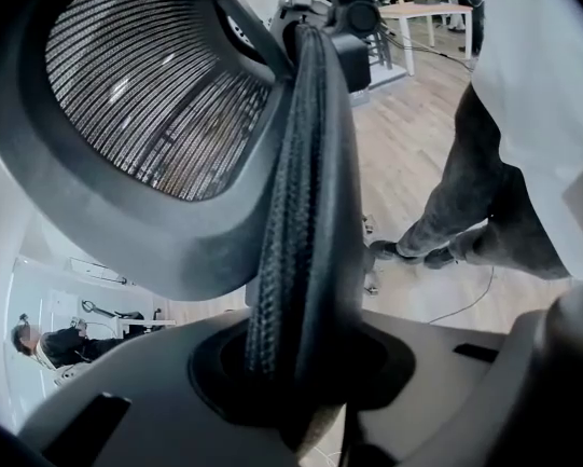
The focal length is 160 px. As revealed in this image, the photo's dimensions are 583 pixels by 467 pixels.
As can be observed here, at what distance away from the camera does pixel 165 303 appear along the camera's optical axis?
204.7 centimetres

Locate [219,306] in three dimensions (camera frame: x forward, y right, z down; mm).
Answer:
(1455, -707, 718)

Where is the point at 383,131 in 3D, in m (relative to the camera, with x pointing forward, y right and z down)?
(1.142, 0.789, -0.889)

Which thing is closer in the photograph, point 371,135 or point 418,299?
point 418,299

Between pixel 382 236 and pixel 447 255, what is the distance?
397mm

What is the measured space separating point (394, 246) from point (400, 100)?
149.9 centimetres

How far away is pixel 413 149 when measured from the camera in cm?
96.8

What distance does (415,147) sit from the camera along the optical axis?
37.85 inches

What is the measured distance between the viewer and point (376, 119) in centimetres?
120.8

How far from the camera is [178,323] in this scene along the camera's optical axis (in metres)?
1.745

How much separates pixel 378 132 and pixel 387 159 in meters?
0.330

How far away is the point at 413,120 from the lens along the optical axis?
1015mm

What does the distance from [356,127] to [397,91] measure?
0.725 metres

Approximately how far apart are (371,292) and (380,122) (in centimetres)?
143.7

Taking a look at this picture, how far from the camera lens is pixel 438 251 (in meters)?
0.712

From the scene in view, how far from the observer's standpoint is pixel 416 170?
3.028 ft

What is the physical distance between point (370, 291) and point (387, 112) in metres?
1.578

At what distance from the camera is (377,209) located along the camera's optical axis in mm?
1002

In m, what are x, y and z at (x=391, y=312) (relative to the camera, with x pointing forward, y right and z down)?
(0.785, 0.566, 0.455)
